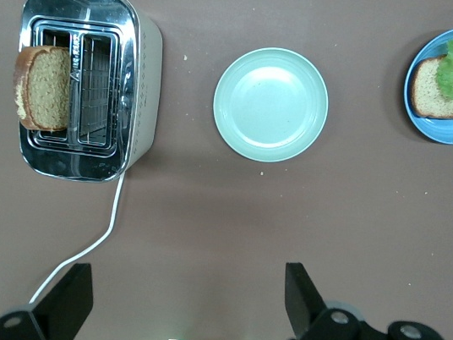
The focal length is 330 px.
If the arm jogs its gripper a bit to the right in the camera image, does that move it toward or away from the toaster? Away from.
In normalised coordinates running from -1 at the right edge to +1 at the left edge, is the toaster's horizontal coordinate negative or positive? Positive.
